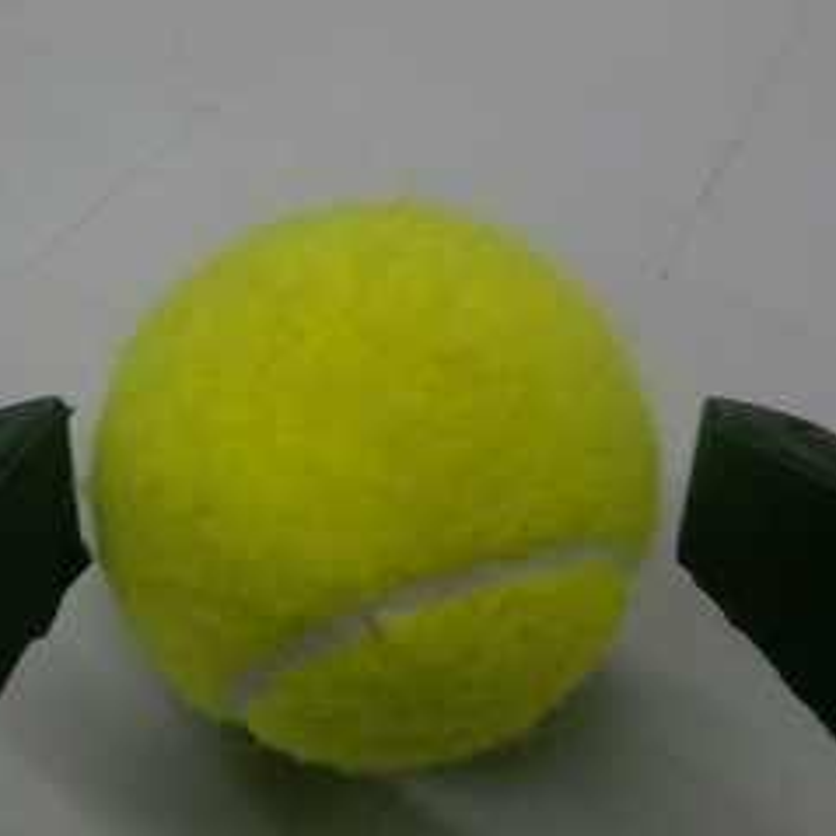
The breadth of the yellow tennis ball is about 5.8 cm.
